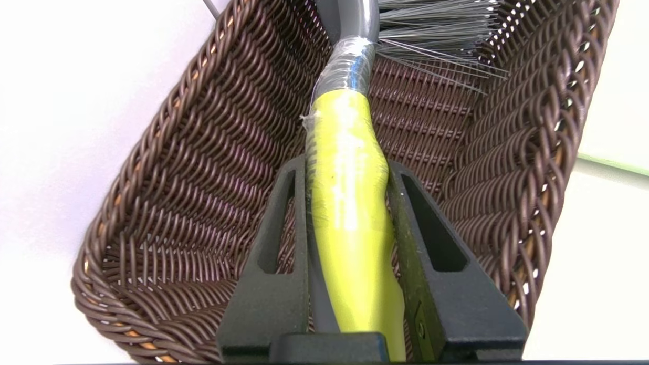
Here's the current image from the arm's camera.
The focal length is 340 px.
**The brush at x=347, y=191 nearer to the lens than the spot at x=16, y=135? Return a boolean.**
true

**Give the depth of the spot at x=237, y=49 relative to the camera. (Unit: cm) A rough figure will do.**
21 centimetres

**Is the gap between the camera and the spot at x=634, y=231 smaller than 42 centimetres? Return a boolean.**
true

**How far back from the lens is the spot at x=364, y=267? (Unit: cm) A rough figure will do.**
10 centimetres

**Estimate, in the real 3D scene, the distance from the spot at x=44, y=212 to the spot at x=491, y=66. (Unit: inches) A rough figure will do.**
11 inches

